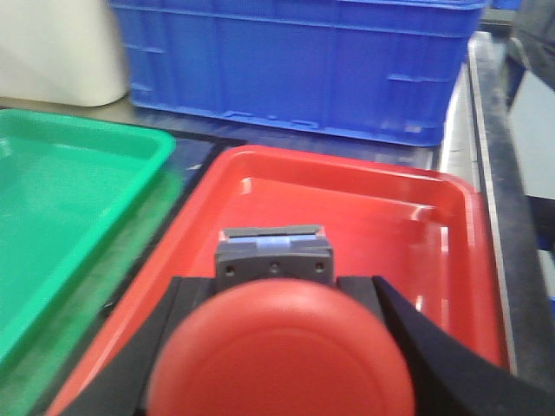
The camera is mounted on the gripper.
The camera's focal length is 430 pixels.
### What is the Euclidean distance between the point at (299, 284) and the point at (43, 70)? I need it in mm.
around 594 mm

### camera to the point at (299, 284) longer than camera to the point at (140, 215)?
nope

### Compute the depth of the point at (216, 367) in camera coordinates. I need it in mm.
around 75 mm

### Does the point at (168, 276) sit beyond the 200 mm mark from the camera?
yep

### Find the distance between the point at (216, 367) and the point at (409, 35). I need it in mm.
around 431 mm

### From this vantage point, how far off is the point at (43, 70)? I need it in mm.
around 560 mm

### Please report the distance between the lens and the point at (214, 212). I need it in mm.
around 416 mm

